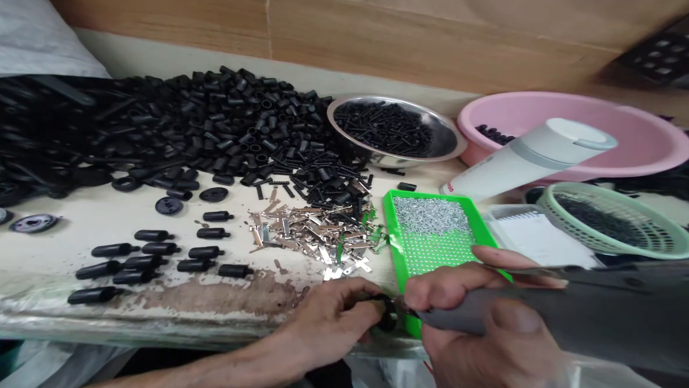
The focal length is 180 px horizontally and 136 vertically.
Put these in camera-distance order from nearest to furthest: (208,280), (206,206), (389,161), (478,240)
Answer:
(208,280) → (206,206) → (478,240) → (389,161)

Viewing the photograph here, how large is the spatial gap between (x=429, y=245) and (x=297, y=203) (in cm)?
22.0

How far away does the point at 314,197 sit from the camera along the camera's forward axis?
305 mm

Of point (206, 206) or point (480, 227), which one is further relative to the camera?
point (480, 227)

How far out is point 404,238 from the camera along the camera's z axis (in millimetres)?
294

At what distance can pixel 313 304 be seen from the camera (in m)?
0.158

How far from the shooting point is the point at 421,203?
1.092 ft

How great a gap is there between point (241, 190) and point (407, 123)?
41.1 centimetres

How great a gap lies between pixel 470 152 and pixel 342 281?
0.423m

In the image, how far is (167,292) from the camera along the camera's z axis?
7.05 inches

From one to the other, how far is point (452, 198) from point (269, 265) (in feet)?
1.097

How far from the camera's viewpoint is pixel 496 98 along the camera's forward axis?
466 mm

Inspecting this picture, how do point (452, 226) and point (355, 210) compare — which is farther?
point (452, 226)

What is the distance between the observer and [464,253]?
30.5 cm

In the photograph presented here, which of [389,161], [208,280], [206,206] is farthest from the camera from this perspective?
[389,161]

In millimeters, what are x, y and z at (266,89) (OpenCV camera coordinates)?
(-166, -295, 376)

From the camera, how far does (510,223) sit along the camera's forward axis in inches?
12.99

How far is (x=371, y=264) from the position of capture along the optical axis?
0.861ft

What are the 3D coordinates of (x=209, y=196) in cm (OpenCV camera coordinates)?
(-20.8, 0.5, 25.4)

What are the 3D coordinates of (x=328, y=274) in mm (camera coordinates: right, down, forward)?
(-22, 141, 238)

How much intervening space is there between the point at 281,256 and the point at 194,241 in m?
0.121

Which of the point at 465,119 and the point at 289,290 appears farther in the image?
the point at 465,119

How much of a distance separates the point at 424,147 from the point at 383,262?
348 mm
